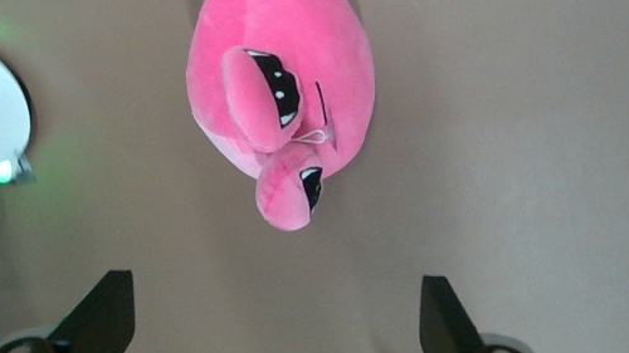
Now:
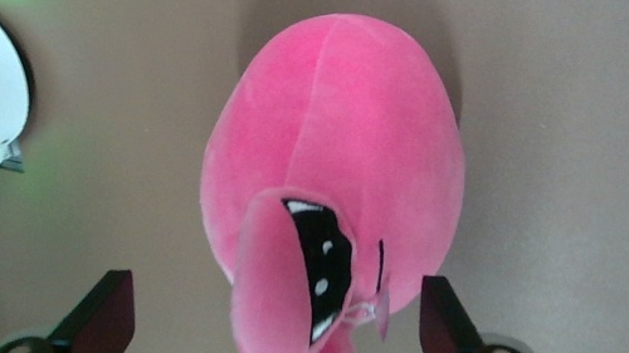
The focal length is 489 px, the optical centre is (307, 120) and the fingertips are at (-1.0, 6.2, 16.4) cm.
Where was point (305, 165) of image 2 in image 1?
[254, 41]
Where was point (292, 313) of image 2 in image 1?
[263, 102]
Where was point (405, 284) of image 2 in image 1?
[345, 120]
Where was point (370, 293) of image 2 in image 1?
[320, 123]
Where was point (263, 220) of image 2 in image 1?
[234, 57]
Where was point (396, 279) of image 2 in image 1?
[337, 113]
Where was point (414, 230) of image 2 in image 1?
[338, 74]
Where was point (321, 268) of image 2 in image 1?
[277, 84]
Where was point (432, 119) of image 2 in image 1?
[331, 4]
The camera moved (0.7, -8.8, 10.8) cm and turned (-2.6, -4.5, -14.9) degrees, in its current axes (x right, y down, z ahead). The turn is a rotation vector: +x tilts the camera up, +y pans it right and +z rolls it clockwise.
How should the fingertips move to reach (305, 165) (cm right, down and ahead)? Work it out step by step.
Same point in image 1: (254, 41)
Lens distortion: small
Without the rotation = (254, 41) rotated by (2.6, 4.5, 14.9) degrees = (317, 13)
Parallax in y = 13 − 165 = -152 px
Pixels from centre = 13 − 120 = -107 px
Depth = (focal length × move down − pixels from centre × move ahead) ÷ parallax = (489 × (-8.8) − (-107) × 10.8) ÷ (-152) = (-4303.2 − (-1155.6)) ÷ (-152) = -3147.6 ÷ (-152) = 20.7 cm
Right of the camera = (x − centre x) × depth ÷ focal length = (305 − 307) × 20.7 ÷ 489 = -0.1 cm
Down from the camera = (y − centre y) × depth ÷ focal length = (165 − 120) × 20.7 ÷ 489 = 1.9 cm
Offset = (right, down, depth) − fingertips = (-0.1, 1.9, 20.7) − (-1.0, 6.2, 16.4) = (0.9, -4.3, 4.3) cm
Would the fingertips close on that exact spot? no
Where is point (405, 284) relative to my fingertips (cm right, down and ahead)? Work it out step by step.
Same point in image 1: (345, 120)
Lens distortion: small
Without the rotation = (345, 120) rotated by (2.6, 4.5, 14.9) degrees = (385, 113)
Parallax in y = 113 − 284 = -171 px
Pixels from centre = 113 − 120 = -7 px
Depth = (focal length × move down − pixels from centre × move ahead) ÷ parallax = (489 × (-8.8) − (-7) × 10.8) ÷ (-171) = (-4303.2 − (-75.6)) ÷ (-171) = -4227.6 ÷ (-171) = 24.7 cm
Right of the camera = (x − centre x) × depth ÷ focal length = (405 − 307) × 24.7 ÷ 489 = 5.0 cm
Down from the camera = (y − centre y) × depth ÷ focal length = (284 − 120) × 24.7 ÷ 489 = 8.3 cm
Offset = (right, down, depth) − fingertips = (5.0, 8.3, 24.7) − (-1.0, 6.2, 16.4) = (6.0, 2.1, 8.3) cm
Would the fingertips close on that exact spot? no
